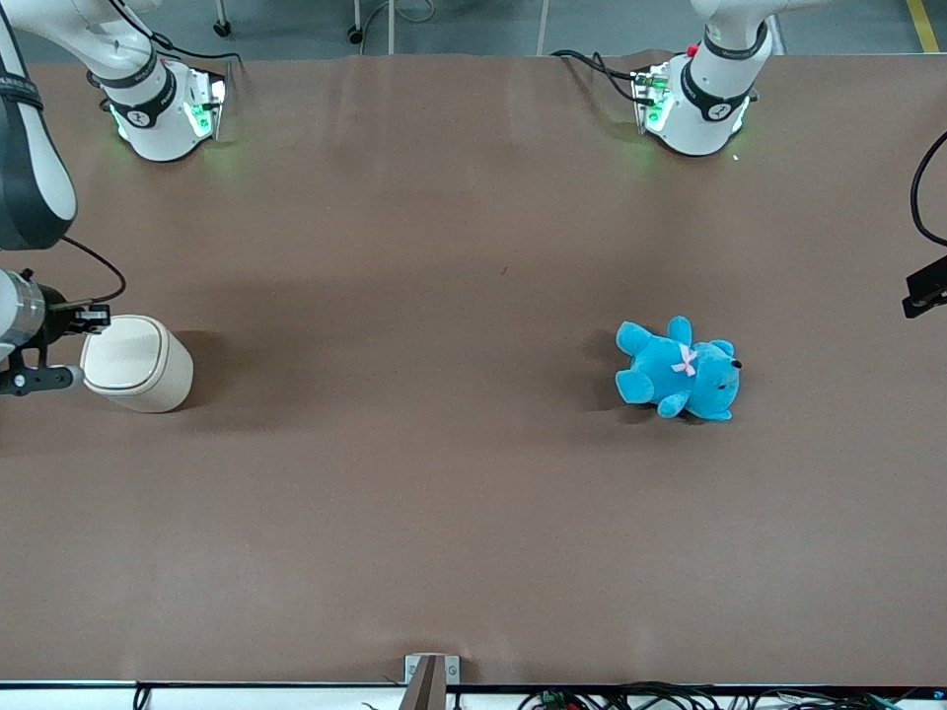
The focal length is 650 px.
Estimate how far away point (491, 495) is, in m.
1.06
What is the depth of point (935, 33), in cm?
244.0
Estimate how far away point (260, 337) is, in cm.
116.0
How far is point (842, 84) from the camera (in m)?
1.34
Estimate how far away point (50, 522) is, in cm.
105.3
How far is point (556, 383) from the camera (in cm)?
111.4
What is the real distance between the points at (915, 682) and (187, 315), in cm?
128.8
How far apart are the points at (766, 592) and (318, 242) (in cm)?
95.4
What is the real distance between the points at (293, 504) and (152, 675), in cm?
31.6
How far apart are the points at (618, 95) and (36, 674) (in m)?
1.45
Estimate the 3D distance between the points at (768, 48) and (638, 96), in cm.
30.3
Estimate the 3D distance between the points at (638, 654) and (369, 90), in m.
1.14
